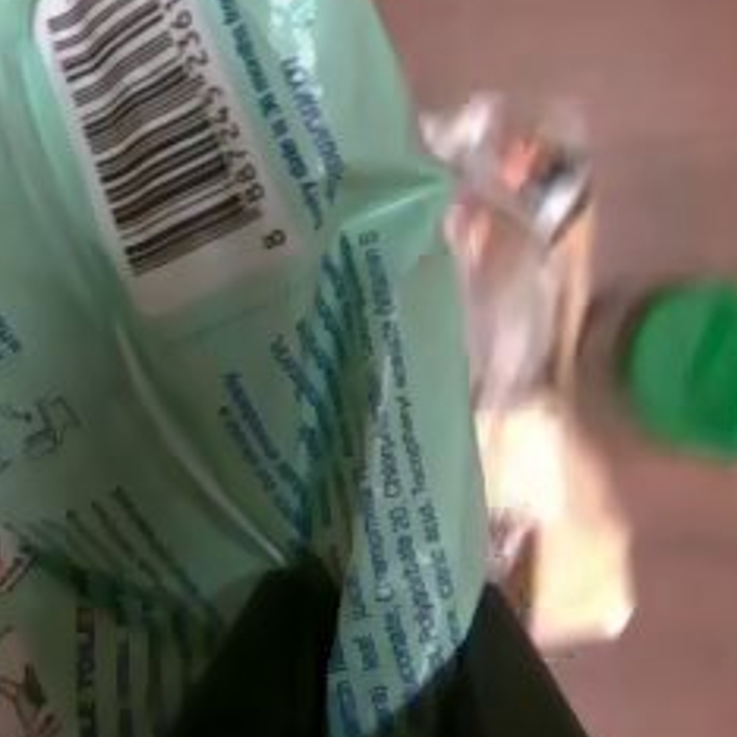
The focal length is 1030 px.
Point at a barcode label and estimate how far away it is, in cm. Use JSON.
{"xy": [196, 222], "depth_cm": 9.0}
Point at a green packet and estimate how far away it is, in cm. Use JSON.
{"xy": [70, 253], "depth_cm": 9.3}
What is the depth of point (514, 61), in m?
0.452
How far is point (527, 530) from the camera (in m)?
0.421
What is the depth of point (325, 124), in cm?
8.9
